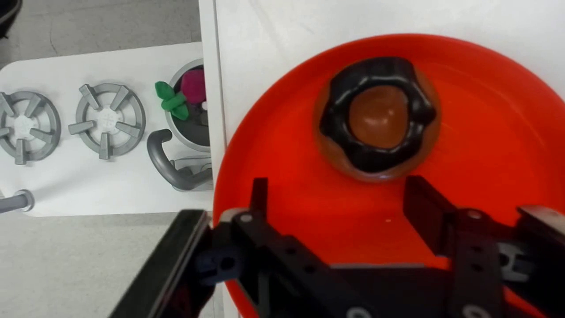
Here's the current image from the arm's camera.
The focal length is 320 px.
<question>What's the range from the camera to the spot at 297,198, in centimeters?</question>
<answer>Seen from the camera, the spot at 297,198 lies at a depth of 17.5 centimeters.</answer>
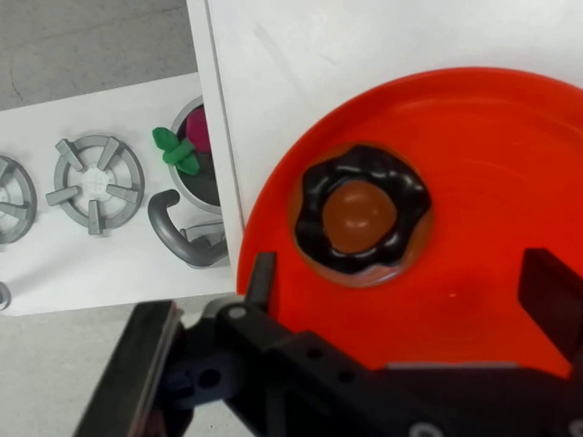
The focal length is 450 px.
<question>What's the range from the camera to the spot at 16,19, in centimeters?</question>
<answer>Seen from the camera, the spot at 16,19 lies at a depth of 114.9 centimeters.</answer>
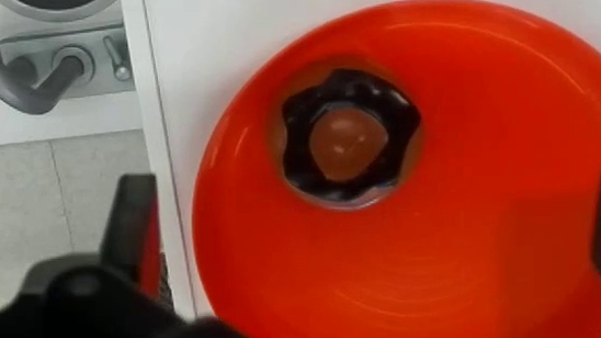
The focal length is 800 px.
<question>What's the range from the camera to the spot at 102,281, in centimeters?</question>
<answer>Seen from the camera, the spot at 102,281 lies at a depth of 11.4 centimeters.</answer>
